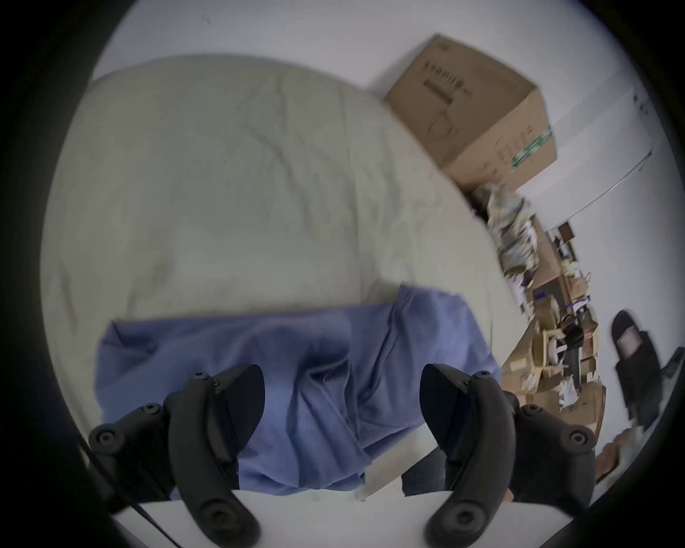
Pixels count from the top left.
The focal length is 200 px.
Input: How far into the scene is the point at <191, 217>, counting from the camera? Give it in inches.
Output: 6.1 in
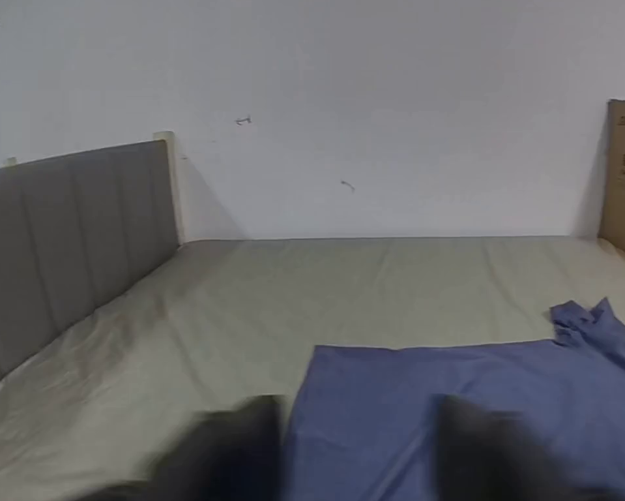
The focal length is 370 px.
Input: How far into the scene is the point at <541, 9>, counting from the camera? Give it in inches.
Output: 34.0 in
